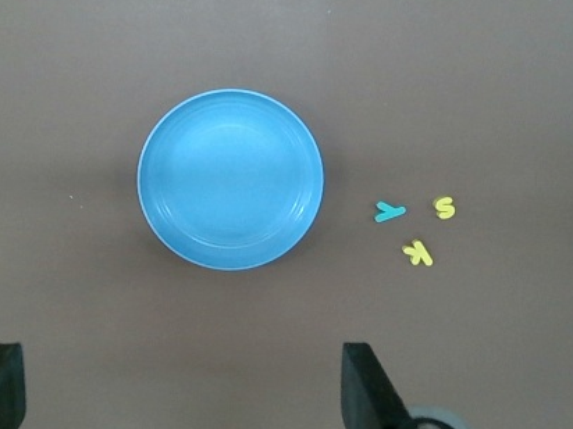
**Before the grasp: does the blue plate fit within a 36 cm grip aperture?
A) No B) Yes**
B

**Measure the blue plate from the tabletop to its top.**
2.1 cm

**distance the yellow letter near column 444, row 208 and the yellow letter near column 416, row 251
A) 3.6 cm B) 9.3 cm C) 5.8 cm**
C

